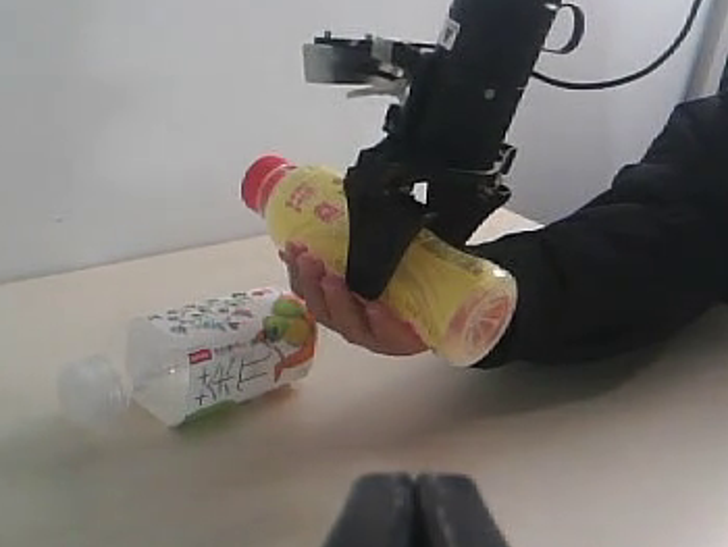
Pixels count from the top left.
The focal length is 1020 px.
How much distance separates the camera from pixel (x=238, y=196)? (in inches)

Along the camera's viewing axis, pixel (x=238, y=196) is 36.7 inches out.

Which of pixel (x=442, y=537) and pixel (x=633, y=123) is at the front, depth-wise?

Comparing how far pixel (x=442, y=537) and pixel (x=633, y=123) are from the camera, the nearer is pixel (x=442, y=537).

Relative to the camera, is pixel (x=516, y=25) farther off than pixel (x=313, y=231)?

No.

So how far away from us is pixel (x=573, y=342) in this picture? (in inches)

Pixel (x=573, y=342) lies at roughly 30.2 inches from the camera.

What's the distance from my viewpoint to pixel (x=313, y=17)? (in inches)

The range from the camera to pixel (x=313, y=17) is 35.8 inches.

